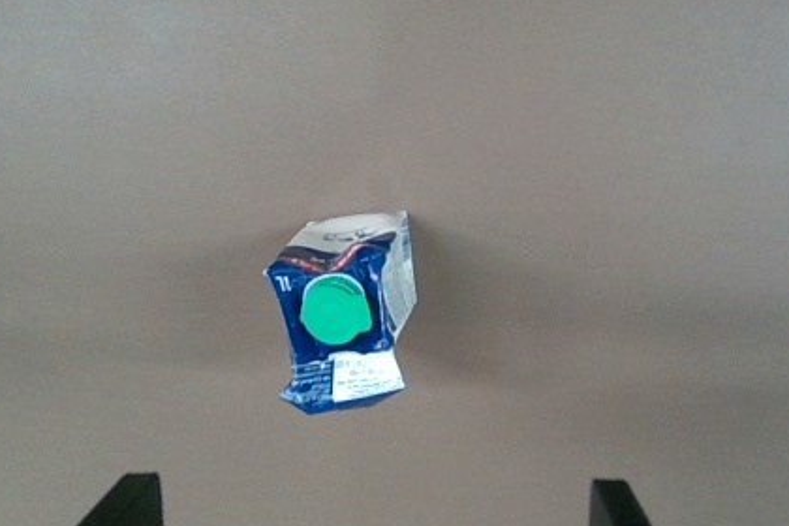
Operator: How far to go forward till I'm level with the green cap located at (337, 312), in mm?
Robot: 185 millimetres
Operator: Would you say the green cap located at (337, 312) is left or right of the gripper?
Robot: Left
